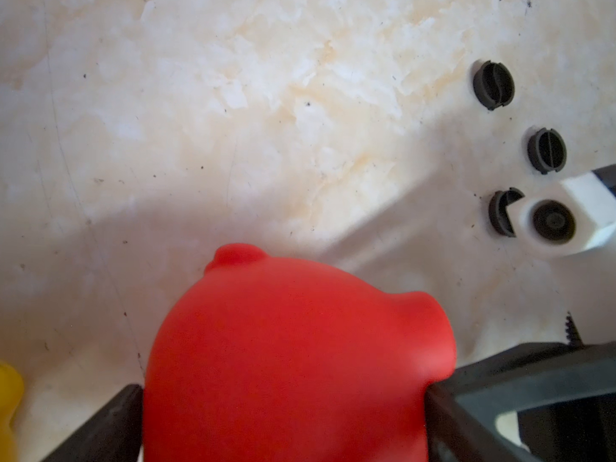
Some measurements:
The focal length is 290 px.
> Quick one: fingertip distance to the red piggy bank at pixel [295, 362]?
Around 29 mm, I'd say.
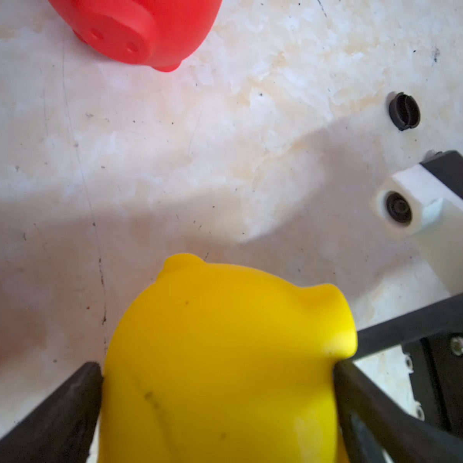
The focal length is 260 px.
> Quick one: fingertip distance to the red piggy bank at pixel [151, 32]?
Around 146 mm, I'd say.
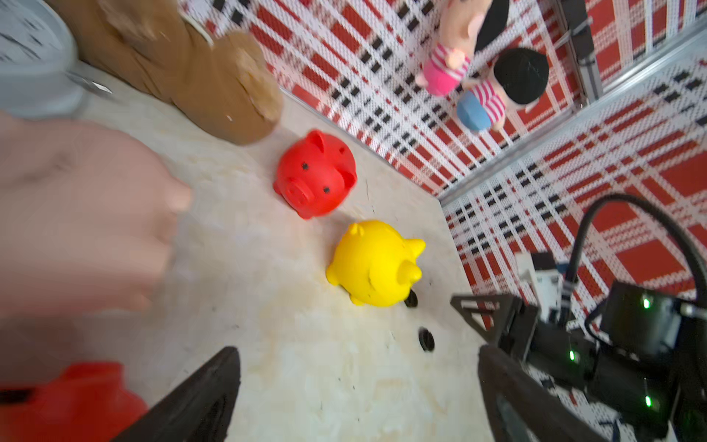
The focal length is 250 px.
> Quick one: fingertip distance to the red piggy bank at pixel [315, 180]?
Around 234 mm, I'd say.
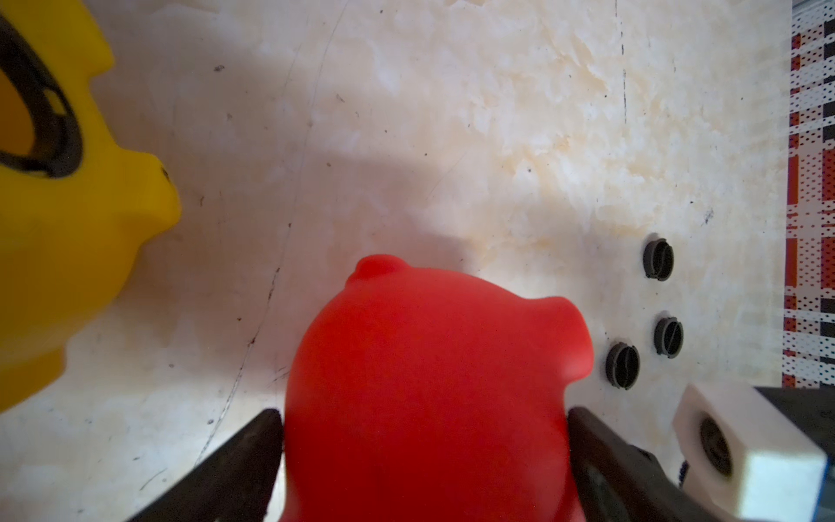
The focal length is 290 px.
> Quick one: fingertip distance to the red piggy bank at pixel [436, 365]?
Around 31 mm, I'd say.
